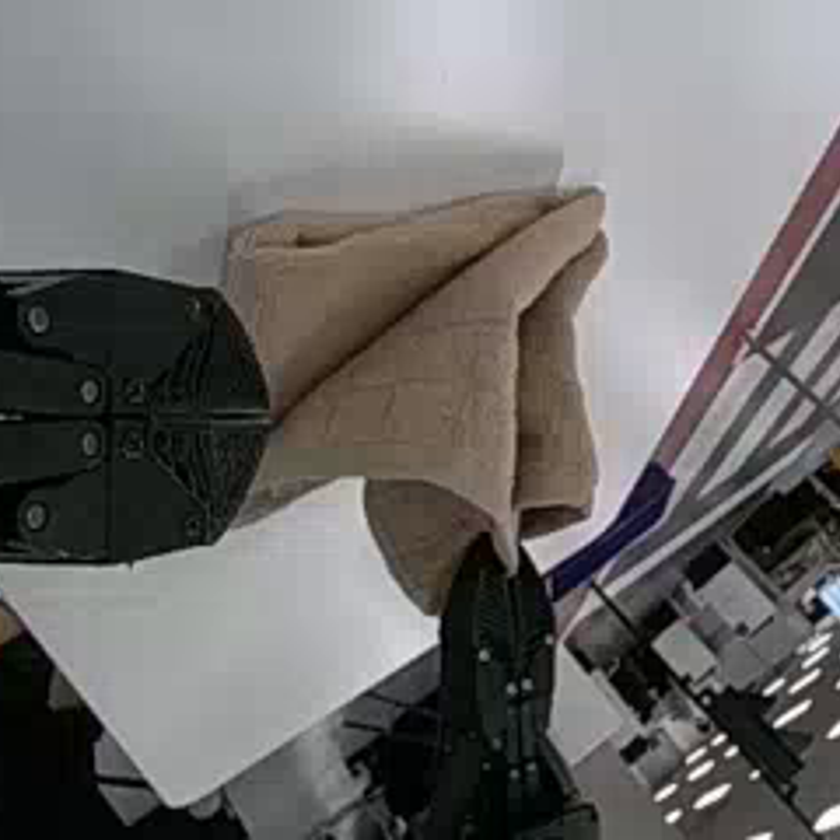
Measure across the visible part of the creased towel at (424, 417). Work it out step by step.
Actual size ≈ 19.2 cm
Endpoints: (415, 215), (434, 610)
Size in pixels = √((434 - 415)² + (610 - 215)²) = 395 px
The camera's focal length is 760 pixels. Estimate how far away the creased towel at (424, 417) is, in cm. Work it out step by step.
Depth = focal length · actual size / size in pixels = 760 · 19.2 / 395 = 36.9 cm
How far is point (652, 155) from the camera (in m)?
0.427
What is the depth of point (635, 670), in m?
8.074
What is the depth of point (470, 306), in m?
0.320
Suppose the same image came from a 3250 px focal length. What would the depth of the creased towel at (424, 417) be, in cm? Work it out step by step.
Depth = focal length · actual size / size in pixels = 3250 · 19.2 / 395 = 158.0 cm
